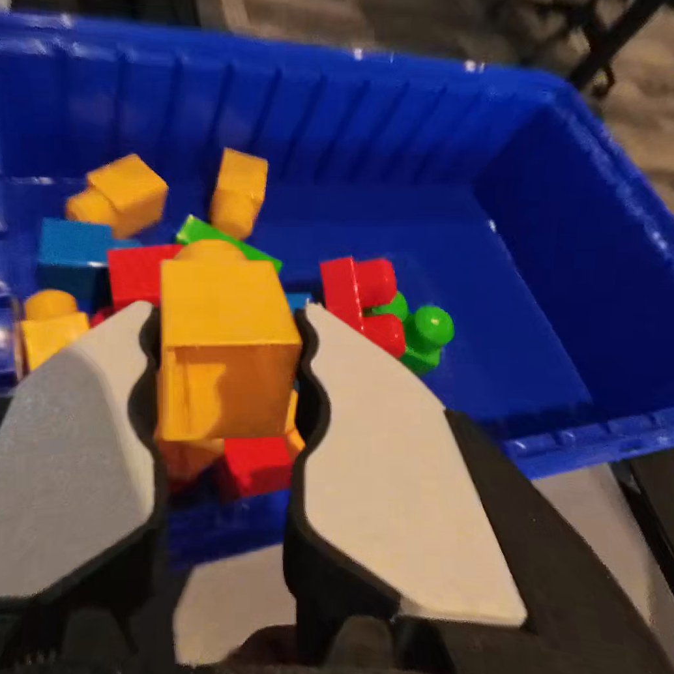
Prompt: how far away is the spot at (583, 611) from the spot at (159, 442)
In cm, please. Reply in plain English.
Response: Going straight from the spot at (159, 442) to the spot at (583, 611) covers 18cm.

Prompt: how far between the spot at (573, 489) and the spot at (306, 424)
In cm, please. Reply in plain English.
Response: As the crow flies, the spot at (573, 489) to the spot at (306, 424) is 33cm.

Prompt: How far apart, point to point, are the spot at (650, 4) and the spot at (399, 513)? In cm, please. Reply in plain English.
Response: The Euclidean distance from the spot at (650, 4) to the spot at (399, 513) measures 252cm.

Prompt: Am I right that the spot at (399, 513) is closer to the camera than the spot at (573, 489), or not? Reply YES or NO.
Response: YES

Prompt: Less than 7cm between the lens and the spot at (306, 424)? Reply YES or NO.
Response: NO

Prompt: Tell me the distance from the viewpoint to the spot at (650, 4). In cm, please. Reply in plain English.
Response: The camera sees the spot at (650, 4) at a depth of 208cm.

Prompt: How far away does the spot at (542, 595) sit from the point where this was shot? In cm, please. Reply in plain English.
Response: The distance between the lens and the spot at (542, 595) is 7cm.

